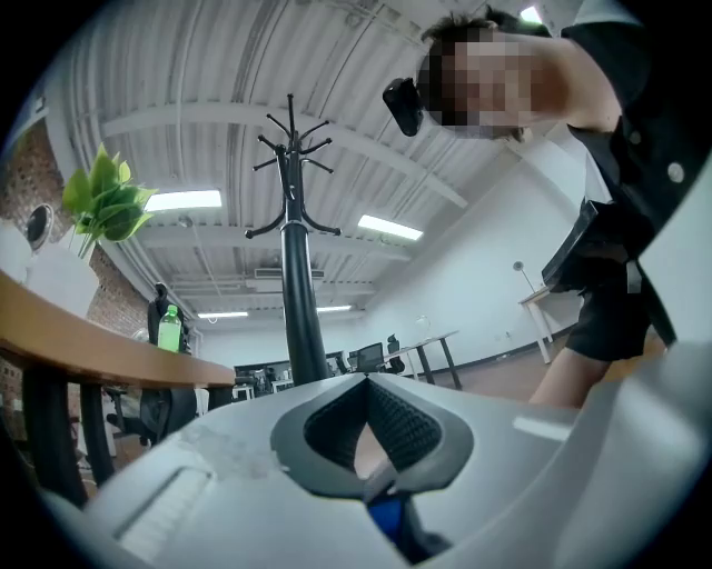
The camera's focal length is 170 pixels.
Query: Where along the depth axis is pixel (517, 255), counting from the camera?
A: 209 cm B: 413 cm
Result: A
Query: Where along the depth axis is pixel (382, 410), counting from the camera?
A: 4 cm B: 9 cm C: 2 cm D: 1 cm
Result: B
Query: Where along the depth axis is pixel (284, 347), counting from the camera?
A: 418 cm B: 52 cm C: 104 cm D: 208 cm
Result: A
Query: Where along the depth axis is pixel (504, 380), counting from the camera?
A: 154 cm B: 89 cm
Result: A
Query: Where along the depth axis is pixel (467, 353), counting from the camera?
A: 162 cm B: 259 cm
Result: B
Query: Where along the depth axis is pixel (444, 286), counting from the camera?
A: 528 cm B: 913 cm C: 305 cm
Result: C
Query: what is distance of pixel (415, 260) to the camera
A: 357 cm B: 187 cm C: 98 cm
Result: A
